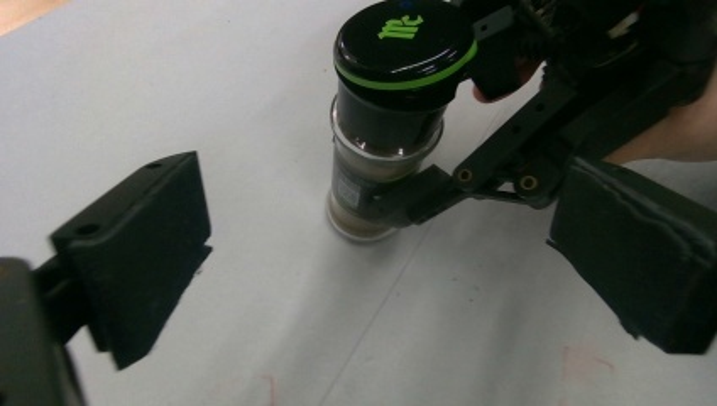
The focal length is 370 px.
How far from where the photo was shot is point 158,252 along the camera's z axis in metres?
0.072

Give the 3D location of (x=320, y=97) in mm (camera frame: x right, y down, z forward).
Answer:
(-25, -69, 240)

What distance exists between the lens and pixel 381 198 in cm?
15.2

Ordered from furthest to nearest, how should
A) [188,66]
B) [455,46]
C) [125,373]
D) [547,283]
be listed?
[188,66] → [547,283] → [125,373] → [455,46]

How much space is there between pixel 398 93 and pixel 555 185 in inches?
2.35

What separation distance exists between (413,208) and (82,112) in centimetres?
20.8

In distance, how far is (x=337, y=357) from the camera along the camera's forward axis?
6.54 inches

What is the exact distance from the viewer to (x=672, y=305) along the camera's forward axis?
0.202 ft

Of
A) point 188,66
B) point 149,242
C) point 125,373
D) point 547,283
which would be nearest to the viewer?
point 149,242

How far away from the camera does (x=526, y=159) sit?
127 mm

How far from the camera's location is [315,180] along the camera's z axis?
0.688 feet

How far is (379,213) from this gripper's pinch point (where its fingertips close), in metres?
0.053

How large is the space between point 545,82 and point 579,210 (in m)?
0.064

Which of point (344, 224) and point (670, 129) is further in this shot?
point (344, 224)

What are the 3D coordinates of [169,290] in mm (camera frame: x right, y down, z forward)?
(-39, 18, 76)

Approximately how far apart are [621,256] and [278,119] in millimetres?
197

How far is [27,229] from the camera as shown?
0.594 feet

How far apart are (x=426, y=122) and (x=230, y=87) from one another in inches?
6.58

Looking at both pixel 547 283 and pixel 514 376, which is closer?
pixel 514 376

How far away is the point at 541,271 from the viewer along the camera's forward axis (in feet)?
0.643

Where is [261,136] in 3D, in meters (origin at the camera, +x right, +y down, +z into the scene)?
(-0.059, -0.041, 0.221)

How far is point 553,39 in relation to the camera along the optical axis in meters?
0.123

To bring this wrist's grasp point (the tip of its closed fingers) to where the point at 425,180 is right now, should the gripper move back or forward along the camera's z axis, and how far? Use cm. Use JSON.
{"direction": "forward", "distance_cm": 3.6}

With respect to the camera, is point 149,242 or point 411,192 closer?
point 149,242

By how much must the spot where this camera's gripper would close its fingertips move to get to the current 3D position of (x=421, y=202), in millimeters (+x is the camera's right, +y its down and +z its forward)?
(20, 4, 39)

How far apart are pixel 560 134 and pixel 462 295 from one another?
0.097 meters

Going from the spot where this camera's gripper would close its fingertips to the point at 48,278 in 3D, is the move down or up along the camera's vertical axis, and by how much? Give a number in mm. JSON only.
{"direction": "down", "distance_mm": 16}
